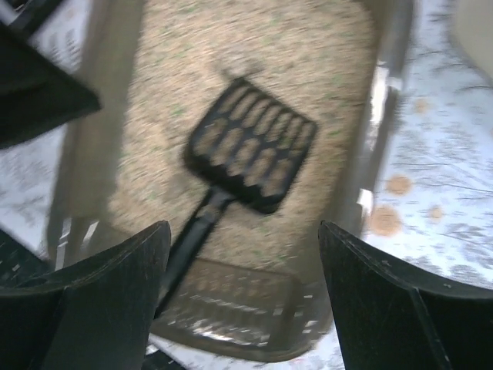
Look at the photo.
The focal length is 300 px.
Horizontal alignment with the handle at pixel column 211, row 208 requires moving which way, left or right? left
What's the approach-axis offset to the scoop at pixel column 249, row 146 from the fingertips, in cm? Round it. approximately 10 cm
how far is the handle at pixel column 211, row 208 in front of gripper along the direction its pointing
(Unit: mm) approximately 65 mm
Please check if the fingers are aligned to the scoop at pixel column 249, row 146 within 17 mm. nope
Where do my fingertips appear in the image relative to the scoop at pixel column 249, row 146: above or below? below
